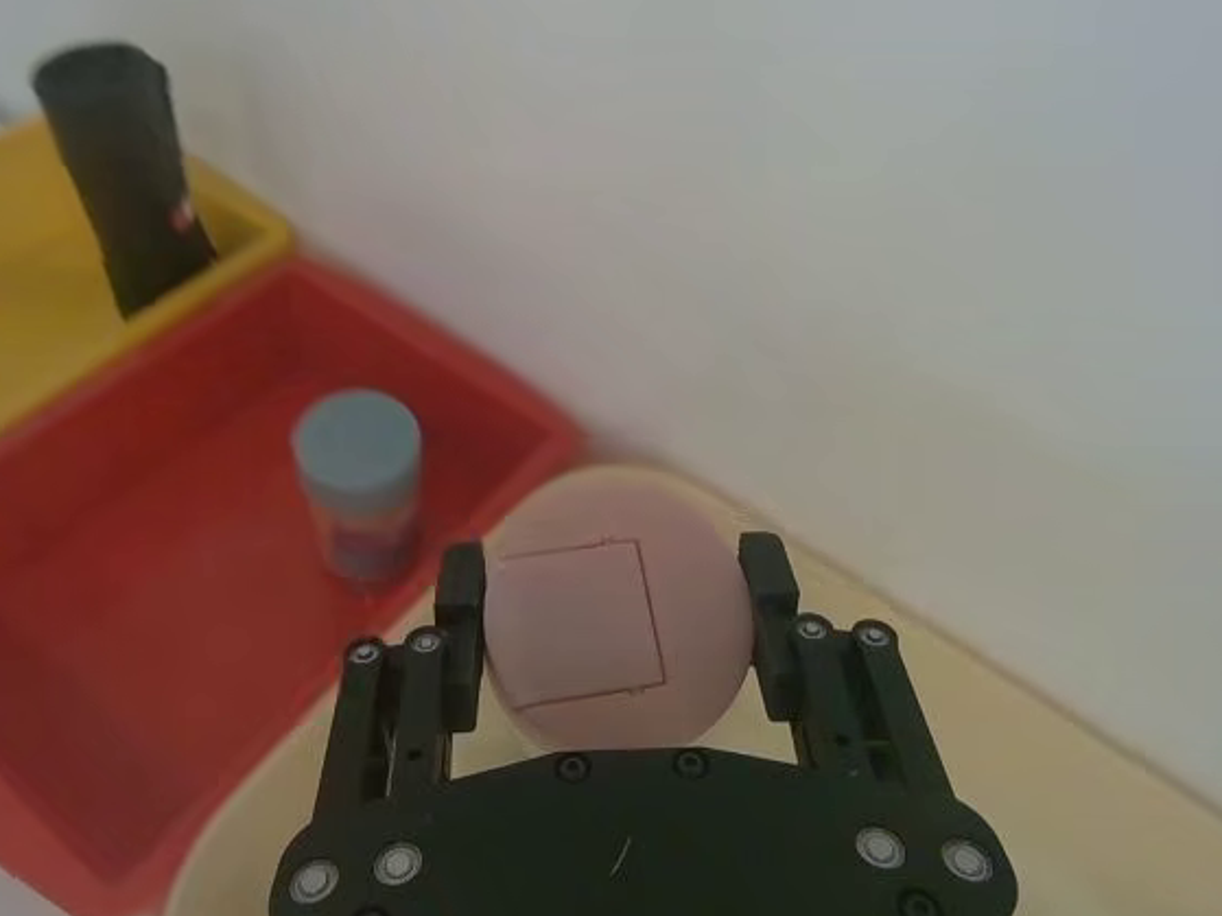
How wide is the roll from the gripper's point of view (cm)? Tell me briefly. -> Around 5 centimetres, I'd say.
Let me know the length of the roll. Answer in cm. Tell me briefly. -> Around 11 centimetres, longest side.
